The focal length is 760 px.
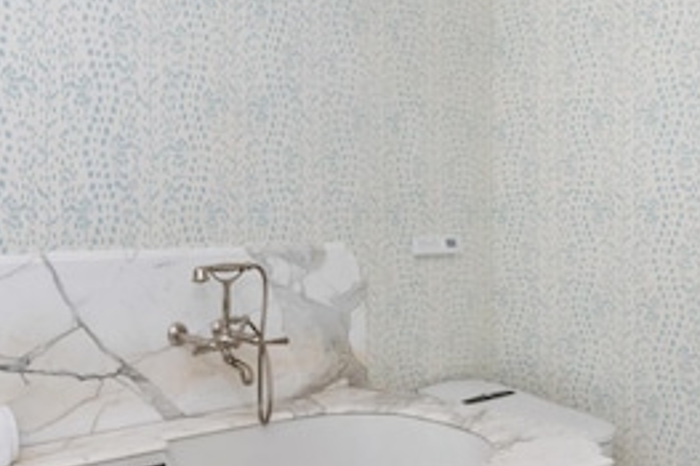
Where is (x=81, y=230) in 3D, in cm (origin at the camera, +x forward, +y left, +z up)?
(198, 73, 1)

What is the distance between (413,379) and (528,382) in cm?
50

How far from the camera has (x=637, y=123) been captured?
8.91 ft

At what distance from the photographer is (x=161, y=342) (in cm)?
213

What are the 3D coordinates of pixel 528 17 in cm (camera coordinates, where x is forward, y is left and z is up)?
(302, -67, 83)

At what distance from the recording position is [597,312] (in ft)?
9.25

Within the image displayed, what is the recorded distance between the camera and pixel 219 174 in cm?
227

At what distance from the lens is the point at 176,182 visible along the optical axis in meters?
2.18

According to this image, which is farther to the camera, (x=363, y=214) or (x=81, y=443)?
(x=363, y=214)

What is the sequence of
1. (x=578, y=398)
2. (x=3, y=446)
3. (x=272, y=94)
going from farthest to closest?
(x=578, y=398)
(x=272, y=94)
(x=3, y=446)

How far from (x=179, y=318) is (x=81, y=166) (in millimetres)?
518

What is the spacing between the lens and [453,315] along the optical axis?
2.95 metres

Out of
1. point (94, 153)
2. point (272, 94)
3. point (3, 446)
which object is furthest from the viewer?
point (272, 94)

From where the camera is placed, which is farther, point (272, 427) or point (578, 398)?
point (578, 398)

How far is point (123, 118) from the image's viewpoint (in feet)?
6.76

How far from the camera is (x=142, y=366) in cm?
209

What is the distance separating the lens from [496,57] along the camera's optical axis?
10.2 feet

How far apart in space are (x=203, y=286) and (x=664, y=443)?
1.64 m

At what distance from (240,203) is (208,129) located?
25 centimetres

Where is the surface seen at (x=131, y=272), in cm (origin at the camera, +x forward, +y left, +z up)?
(207, 62, -11)

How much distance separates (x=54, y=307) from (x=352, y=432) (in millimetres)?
944

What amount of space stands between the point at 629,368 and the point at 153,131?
1.81m

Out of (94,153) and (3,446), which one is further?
(94,153)
